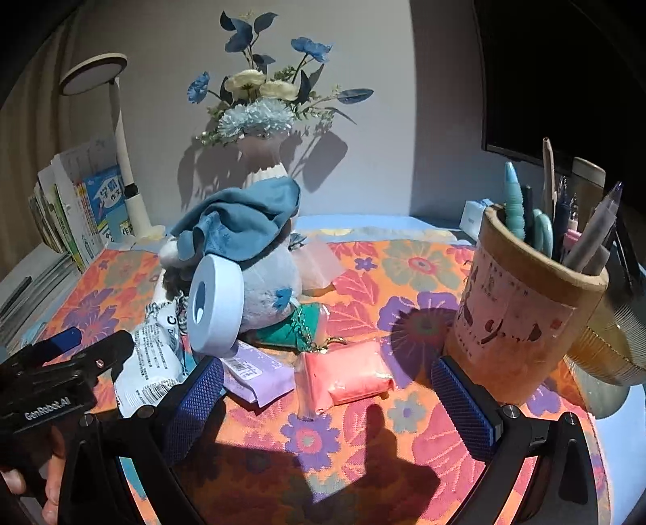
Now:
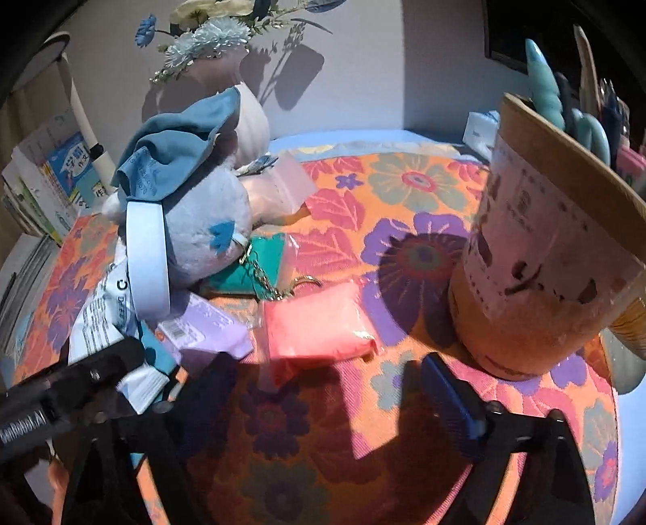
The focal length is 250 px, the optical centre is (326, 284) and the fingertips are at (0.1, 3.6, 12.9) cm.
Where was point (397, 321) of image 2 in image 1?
[405, 371]
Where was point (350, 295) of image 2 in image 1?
[374, 349]
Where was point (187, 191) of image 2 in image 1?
[259, 259]
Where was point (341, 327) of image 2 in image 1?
[368, 370]
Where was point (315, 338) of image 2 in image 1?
[350, 377]
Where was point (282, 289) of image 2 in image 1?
[318, 344]
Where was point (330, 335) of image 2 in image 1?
[361, 375]
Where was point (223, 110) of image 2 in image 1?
[285, 198]
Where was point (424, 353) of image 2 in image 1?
[426, 393]
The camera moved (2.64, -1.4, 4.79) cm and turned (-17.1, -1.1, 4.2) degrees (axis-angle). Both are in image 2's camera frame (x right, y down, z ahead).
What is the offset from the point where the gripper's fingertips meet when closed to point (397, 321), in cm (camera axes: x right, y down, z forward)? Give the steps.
In image 1: (405, 371)
Lens distortion: too large to triangulate
Depth by eye ≈ 14.0 cm
Right of the camera = (x − centre x) × depth / focal length = (397 − 326) × 14.0 / 250 = 4.0 cm
Down from the camera = (y − centre y) × depth / focal length = (321 − 284) × 14.0 / 250 = 2.1 cm
Offset = (right, down, depth) − fingertips = (4.0, 2.1, 14.0) − (0.1, 3.6, 12.9) = (3.9, -1.5, 1.1) cm
Is that point where the fingertips would close? maybe
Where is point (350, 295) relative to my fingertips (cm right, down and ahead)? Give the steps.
In image 1: (374, 349)
Lens distortion: too large to triangulate
Depth by eye ≈ 12.6 cm
Right of the camera = (x − centre x) × depth / focal length = (350 − 326) × 12.6 / 250 = 1.2 cm
Down from the camera = (y − centre y) × depth / focal length = (295 − 284) × 12.6 / 250 = 0.6 cm
Offset = (right, down, depth) − fingertips = (1.2, 0.6, 12.6) − (0.1, 3.6, 12.9) = (1.1, -3.0, -0.3) cm
Is that point where the fingertips would close? no
